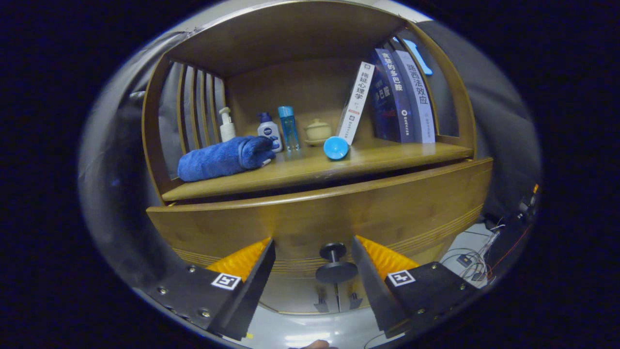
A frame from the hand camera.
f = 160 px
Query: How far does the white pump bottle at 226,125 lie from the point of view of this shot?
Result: 36.3 cm.
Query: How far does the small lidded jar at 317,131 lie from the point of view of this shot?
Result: 38.0 cm.
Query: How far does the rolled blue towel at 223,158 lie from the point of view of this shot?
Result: 20.6 cm.
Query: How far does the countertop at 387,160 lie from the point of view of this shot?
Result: 16.8 cm.
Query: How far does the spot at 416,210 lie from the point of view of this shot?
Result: 14.0 cm.
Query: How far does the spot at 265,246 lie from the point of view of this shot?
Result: 12.4 cm.
